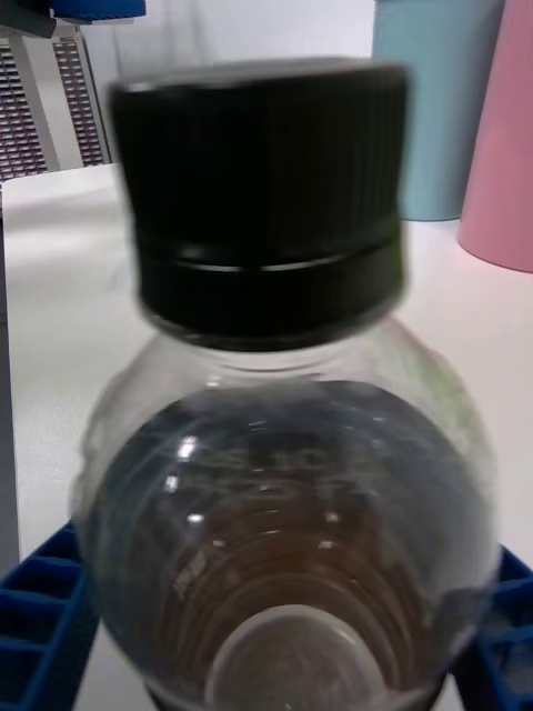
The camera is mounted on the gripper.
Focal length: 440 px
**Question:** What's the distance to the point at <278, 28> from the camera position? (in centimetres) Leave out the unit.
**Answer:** 91.2

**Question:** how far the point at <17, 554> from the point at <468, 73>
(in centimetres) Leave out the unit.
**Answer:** 55.5

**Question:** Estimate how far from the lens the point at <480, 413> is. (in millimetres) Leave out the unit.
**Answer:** 266

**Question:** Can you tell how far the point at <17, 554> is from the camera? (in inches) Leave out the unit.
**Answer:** 7.9

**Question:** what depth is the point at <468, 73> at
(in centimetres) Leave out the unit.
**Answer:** 44.0

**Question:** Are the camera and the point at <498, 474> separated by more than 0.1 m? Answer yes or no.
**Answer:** Yes.

